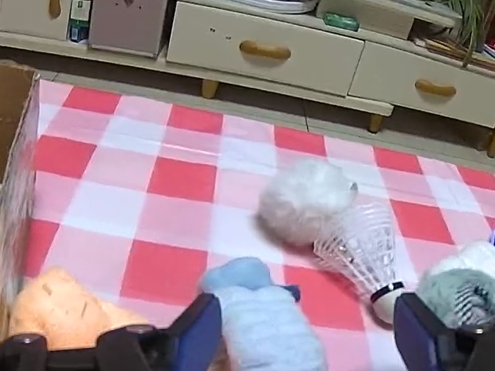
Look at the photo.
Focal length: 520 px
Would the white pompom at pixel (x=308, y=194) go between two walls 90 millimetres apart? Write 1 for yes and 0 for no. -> 1
